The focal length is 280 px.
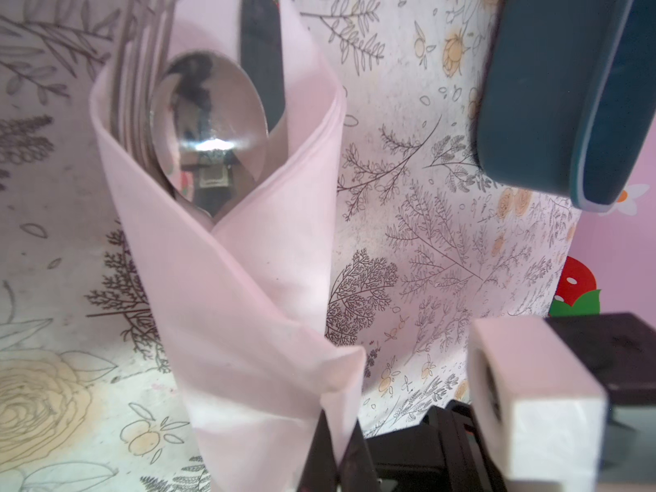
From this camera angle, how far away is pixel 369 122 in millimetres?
137

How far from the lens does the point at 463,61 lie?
0.166m

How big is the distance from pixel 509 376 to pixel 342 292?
9.9cm

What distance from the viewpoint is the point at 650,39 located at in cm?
21.2

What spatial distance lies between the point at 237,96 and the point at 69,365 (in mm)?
100

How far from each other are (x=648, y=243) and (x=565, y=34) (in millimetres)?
459

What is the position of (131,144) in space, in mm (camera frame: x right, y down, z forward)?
(-57, -27, 84)

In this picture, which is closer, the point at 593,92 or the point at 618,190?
the point at 593,92

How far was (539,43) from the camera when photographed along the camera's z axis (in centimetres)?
14.9

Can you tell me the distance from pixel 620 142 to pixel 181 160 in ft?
1.059

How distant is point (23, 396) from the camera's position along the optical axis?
0.087 m

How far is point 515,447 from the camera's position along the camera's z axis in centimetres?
6.2

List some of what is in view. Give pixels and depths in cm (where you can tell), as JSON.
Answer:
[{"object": "silvery spoon", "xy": [208, 127], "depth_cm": 9.2}, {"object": "paper napkin", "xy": [246, 298]}, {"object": "tray", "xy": [553, 85], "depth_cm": 14.2}]

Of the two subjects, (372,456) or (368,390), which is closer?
(372,456)

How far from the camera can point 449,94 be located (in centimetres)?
16.6

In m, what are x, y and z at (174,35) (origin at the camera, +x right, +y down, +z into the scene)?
(-0.046, -0.059, 0.088)

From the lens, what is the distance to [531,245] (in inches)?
12.55

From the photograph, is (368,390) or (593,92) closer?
(593,92)
